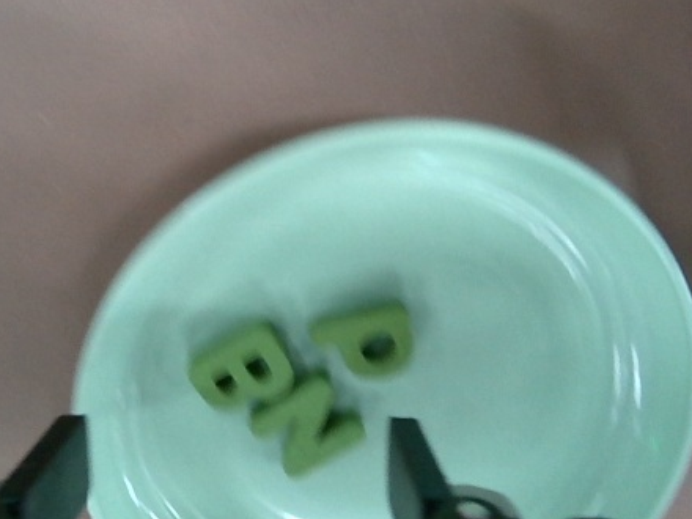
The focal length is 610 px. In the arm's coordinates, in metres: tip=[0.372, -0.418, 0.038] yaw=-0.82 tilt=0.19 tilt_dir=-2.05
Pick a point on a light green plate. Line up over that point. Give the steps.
Light green plate: pixel (522, 239)
Spot straight below the gripper: (236, 391)
Error right in the picture ~ 0.091 m
Error up in the picture ~ 0.049 m
Picture right, in the arm's axes = (cos(yaw), sin(yaw)) = (cos(-0.82), sin(-0.82)) = (0.682, -0.731)
Picture up, in the arm's axes = (-sin(yaw), cos(yaw)) = (0.731, 0.682)
Move = error right * picture right + error up * picture up = 0.091 * (0.682, -0.731) + 0.049 * (0.731, 0.682) = (0.098, -0.033) m
Goal = tip + move = (0.372, -0.418) + (0.098, -0.033) = (0.470, -0.451) m
Length of the move = sqrt(0.098**2 + (-0.033)**2) = 0.103 m
Lined up before the move (within 0.02 m)? 0.103 >= 0.02, so no
